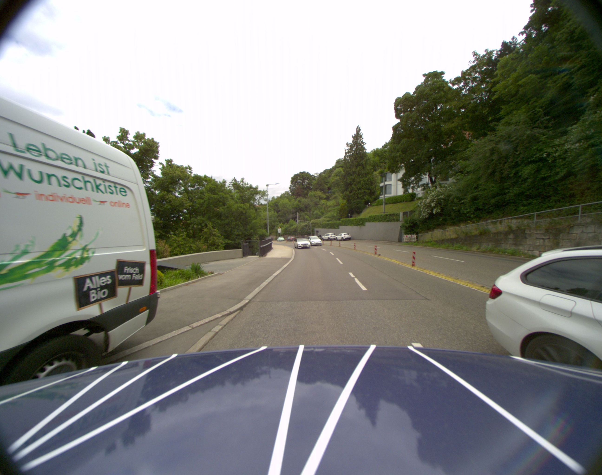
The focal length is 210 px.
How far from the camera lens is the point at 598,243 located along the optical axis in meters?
8.40

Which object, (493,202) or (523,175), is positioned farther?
(493,202)

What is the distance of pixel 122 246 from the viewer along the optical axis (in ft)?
7.76

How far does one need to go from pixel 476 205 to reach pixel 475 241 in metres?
3.57

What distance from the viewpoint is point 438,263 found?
37.7 feet

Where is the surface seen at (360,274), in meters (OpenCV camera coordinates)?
(2.54, 1.50, 9.23)

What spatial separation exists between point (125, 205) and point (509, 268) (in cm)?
462

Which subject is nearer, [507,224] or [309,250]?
[507,224]

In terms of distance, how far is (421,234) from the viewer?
1000 inches

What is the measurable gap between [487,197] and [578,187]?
17.7 feet

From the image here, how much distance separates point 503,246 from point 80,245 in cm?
1796

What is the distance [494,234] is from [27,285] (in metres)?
18.9

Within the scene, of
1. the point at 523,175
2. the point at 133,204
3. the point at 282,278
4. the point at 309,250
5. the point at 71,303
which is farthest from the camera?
the point at 309,250

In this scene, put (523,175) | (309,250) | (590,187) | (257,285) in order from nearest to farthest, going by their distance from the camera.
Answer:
(257,285) < (590,187) < (523,175) < (309,250)

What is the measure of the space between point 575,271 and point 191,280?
346 inches

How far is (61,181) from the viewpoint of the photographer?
187 centimetres

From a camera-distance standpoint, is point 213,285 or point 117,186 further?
point 213,285

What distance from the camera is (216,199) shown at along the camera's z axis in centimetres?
2215

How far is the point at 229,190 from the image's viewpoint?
2478 centimetres

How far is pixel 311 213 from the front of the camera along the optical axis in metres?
77.4

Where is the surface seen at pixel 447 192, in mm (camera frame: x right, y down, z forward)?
(13455, -4401, 19540)

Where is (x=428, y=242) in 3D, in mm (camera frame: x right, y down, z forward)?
(12645, 227, 21144)

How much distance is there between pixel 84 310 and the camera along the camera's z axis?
1.93 meters
